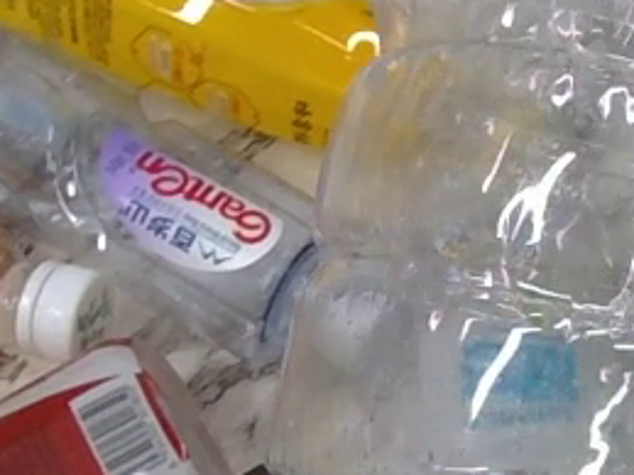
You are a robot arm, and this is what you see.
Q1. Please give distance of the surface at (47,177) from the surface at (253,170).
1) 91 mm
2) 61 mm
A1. 2

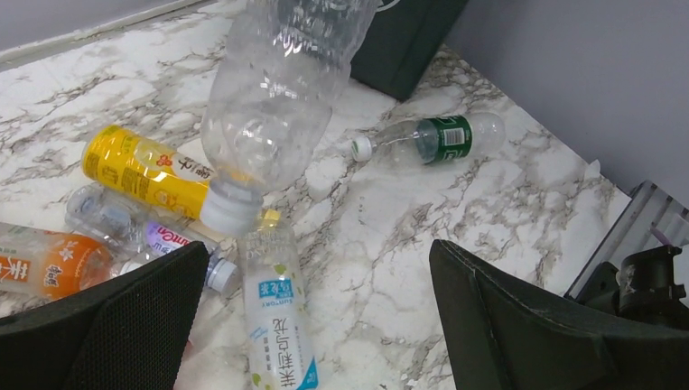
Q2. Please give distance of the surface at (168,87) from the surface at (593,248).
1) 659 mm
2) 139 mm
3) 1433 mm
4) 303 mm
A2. 1

